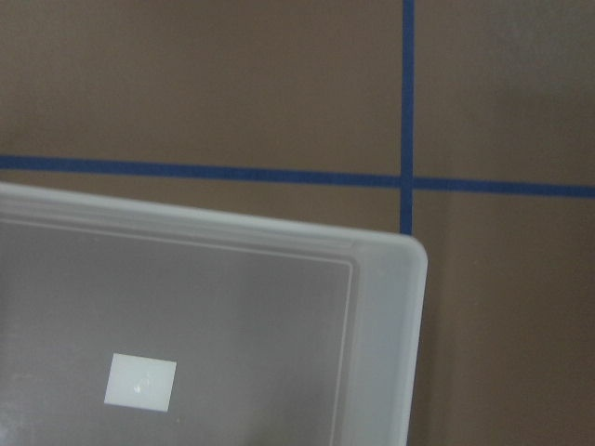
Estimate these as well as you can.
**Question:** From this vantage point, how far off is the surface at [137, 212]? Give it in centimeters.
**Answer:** 23.3cm

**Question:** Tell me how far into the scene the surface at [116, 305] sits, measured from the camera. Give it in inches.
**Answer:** 12.4in

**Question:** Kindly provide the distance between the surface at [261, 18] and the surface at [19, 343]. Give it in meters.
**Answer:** 0.302m

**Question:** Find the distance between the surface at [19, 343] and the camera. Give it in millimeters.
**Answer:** 306mm

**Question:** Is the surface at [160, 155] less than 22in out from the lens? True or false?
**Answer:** true

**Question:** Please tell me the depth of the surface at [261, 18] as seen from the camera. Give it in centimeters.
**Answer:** 34.2cm

